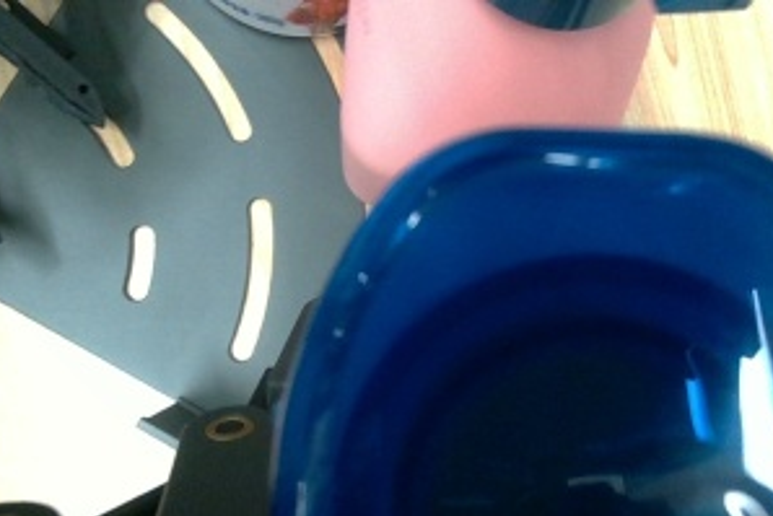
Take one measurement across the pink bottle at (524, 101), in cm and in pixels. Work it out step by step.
Physical span: about 5.4 cm
Edge pixels: (343, 101), (629, 101)
Apparent span = 629 - 343 = 286 px
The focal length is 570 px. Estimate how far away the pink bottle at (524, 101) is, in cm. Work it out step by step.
Distance from the camera = focal length * physical span / apparent span = 570 * 5.4 / 286 = 10.8 cm
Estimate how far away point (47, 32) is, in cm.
16.8
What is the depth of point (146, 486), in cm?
19.4
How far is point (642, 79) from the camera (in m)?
0.208
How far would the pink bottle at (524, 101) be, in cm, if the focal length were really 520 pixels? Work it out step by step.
Distance from the camera = focal length * physical span / apparent span = 520 * 5.4 / 286 = 9.8 cm
